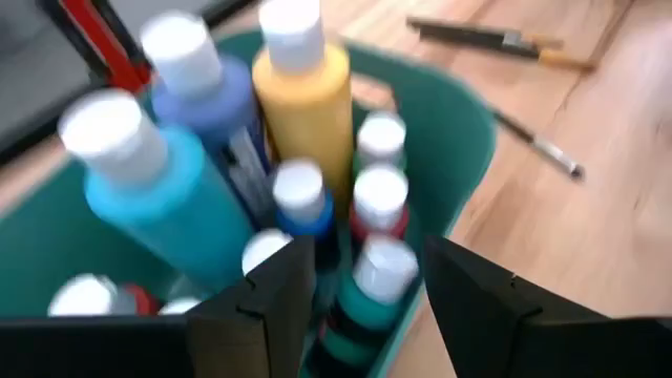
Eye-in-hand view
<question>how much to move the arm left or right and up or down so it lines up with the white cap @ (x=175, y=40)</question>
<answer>Move 78 millimetres to the left and 67 millimetres up to align with the white cap @ (x=175, y=40).</answer>
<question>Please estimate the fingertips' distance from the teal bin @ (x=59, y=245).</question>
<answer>About 175 millimetres.</answer>
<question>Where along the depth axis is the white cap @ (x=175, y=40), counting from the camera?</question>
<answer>That's 141 millimetres.</answer>
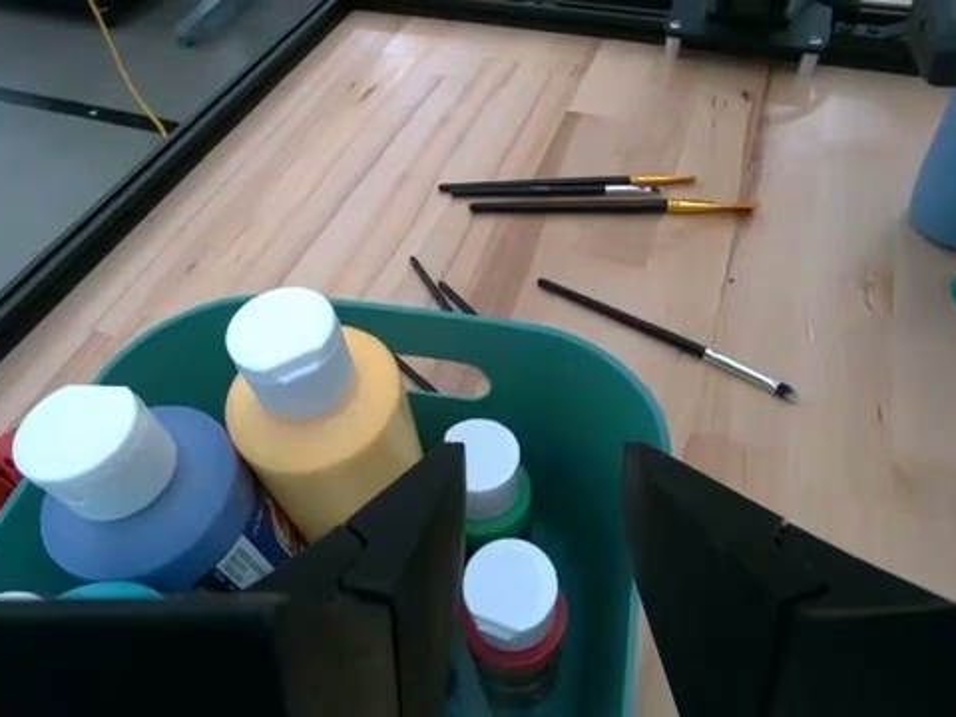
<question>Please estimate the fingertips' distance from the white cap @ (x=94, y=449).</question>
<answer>About 100 millimetres.</answer>
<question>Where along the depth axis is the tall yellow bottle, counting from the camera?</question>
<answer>That's 168 millimetres.</answer>
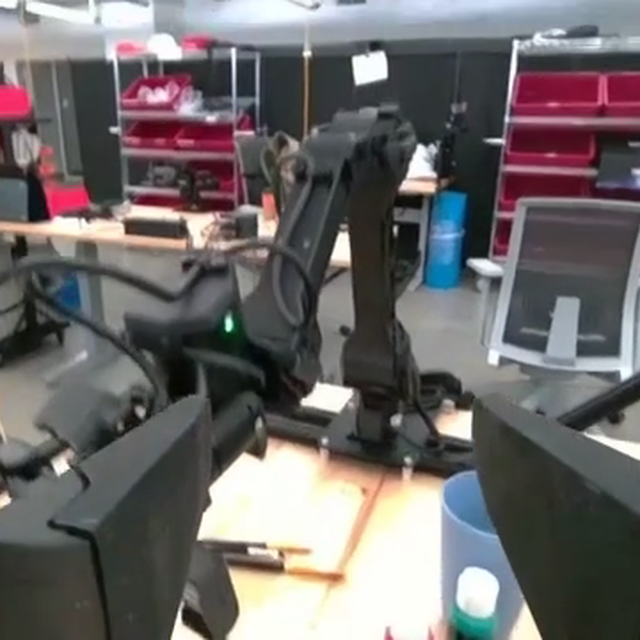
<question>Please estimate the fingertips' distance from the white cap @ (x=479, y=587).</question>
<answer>About 359 millimetres.</answer>
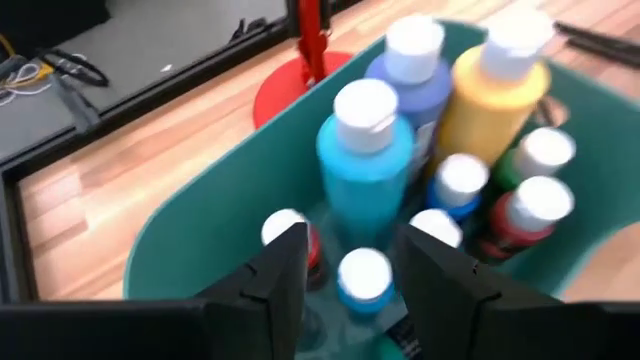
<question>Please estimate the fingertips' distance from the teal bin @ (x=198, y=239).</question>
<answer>About 135 millimetres.</answer>
